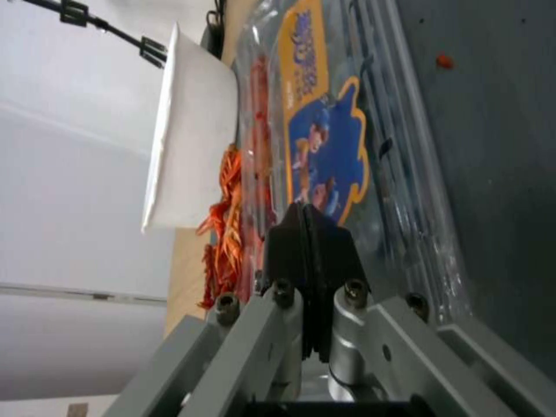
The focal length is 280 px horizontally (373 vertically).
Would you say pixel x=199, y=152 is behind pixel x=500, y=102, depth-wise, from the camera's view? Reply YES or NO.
YES
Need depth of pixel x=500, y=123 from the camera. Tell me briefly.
103 millimetres or so.
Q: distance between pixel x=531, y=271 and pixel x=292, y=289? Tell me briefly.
~78 millimetres
